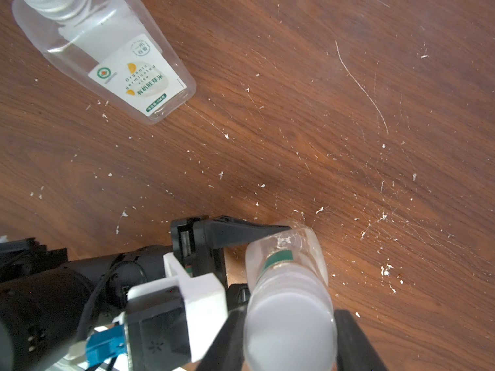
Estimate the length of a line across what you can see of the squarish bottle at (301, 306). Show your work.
Physical size ~ 3.3 cm
Edges: (247, 306), (332, 306)
Apparent size = 332 - 247 = 85 px
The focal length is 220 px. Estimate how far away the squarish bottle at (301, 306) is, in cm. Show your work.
Distance = focal length * physical size / apparent size = 220 * 3.3 / 85 = 8.5 cm
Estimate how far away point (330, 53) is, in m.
0.309
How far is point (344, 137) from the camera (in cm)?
30.5
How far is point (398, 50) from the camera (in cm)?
31.5
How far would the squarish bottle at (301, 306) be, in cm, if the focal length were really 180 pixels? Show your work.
Distance = focal length * physical size / apparent size = 180 * 3.3 / 85 = 7.0 cm
